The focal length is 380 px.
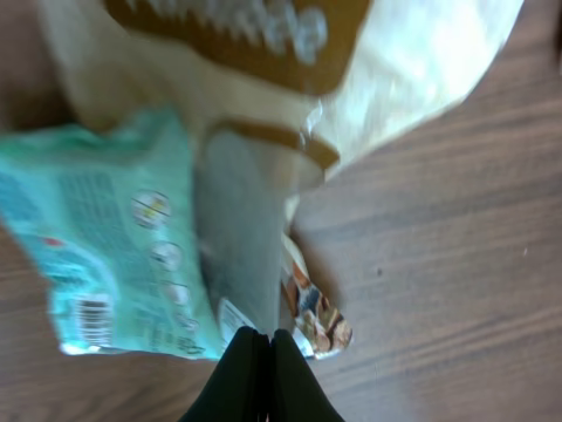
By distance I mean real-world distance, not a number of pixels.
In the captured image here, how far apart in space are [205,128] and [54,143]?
0.178 feet

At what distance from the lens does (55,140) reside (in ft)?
0.436

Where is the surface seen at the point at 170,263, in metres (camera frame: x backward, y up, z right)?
(-0.152, -0.021, -0.045)

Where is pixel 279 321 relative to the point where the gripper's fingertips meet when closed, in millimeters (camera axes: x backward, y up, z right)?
(-71, -14, 4)

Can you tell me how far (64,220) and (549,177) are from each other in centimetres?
21.4

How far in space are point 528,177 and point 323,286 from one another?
11.2 centimetres

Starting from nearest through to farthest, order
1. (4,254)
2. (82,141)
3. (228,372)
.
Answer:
1. (228,372)
2. (82,141)
3. (4,254)

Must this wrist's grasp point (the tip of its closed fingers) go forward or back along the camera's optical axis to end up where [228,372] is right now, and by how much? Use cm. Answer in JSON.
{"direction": "back", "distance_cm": 2.6}

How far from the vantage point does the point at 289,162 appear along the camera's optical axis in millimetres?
158

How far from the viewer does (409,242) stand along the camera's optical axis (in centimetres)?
19.7

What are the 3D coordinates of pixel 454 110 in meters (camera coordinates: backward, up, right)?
(-0.163, 0.042, 0.073)

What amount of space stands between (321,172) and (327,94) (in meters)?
0.034

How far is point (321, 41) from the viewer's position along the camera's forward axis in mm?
137

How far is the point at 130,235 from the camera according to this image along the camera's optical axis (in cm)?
14.4

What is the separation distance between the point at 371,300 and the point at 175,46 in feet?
0.533

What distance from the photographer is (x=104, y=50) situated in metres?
0.136

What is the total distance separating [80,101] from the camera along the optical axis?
143 mm

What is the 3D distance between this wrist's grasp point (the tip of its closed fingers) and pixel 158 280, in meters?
0.076

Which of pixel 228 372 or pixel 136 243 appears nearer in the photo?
pixel 228 372

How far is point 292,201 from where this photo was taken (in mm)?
171

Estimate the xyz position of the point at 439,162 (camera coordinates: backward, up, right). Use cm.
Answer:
(-17.4, 2.2, 7.1)

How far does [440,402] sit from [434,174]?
0.607ft

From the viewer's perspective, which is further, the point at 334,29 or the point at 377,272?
the point at 377,272

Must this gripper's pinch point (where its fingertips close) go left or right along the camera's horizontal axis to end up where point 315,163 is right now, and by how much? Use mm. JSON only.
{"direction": "right", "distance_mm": 20}

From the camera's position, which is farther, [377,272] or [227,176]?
[377,272]

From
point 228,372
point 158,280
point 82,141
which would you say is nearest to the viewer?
point 228,372

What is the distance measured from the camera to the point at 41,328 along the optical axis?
207 mm
